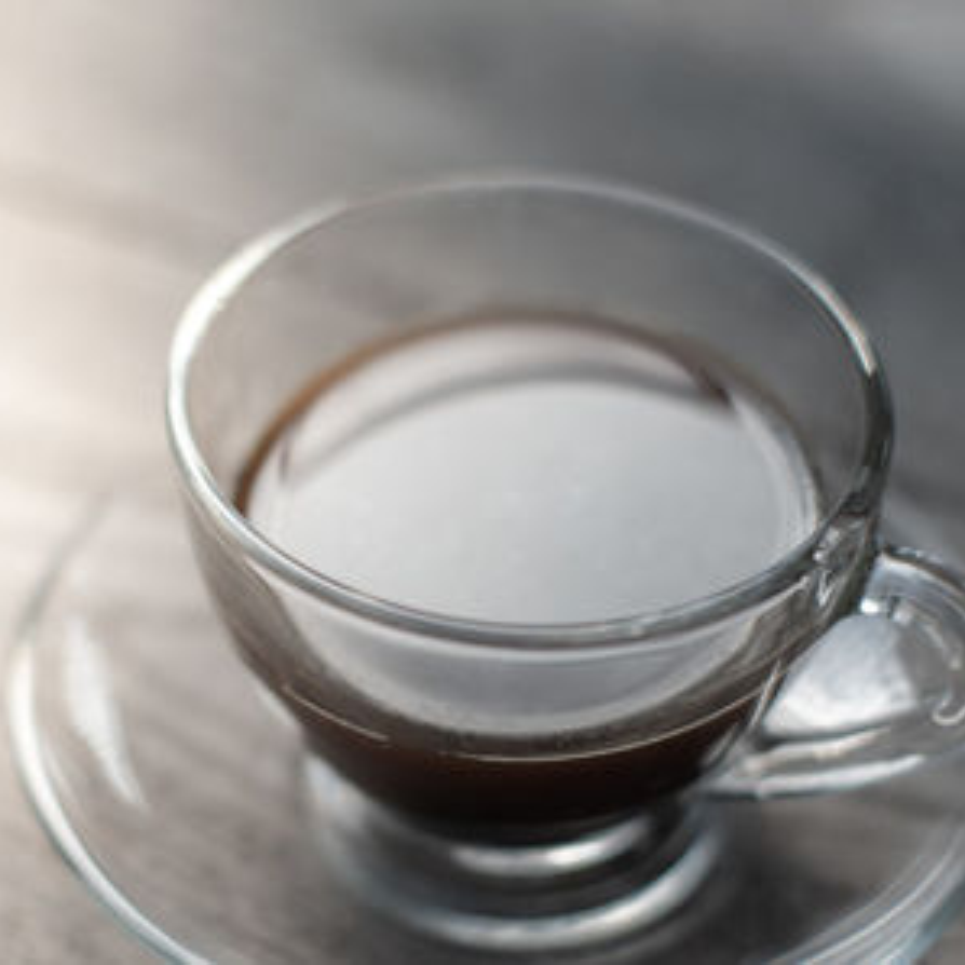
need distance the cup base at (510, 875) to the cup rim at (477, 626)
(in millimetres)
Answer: 54
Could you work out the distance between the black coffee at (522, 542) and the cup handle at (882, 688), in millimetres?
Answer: 48
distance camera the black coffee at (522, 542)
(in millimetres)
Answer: 340
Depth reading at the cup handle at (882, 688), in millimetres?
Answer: 352
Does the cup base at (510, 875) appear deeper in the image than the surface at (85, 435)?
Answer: Nope.
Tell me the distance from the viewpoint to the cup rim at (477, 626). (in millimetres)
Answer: 310
